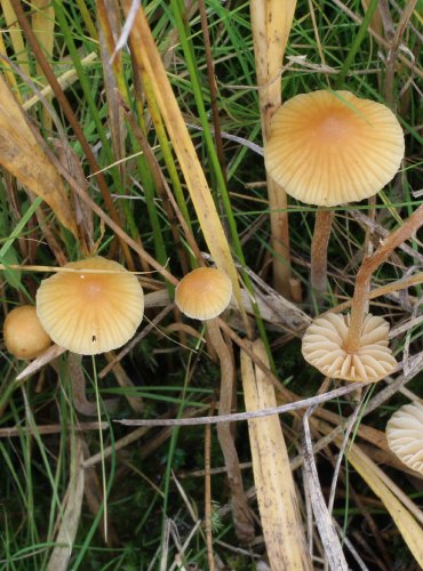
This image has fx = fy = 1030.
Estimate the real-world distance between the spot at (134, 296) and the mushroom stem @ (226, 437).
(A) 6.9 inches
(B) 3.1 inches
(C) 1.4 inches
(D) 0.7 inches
C
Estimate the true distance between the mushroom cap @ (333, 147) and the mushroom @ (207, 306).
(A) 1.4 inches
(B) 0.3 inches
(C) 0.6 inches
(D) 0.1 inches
A
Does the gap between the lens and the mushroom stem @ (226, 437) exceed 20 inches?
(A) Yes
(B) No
B
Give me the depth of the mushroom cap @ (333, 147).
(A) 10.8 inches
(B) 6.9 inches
B
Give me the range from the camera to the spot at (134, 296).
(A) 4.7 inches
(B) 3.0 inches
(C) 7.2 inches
C
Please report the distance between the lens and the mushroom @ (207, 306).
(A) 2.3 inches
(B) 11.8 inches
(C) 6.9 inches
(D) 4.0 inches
C
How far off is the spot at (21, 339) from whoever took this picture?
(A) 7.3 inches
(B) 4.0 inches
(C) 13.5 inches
A
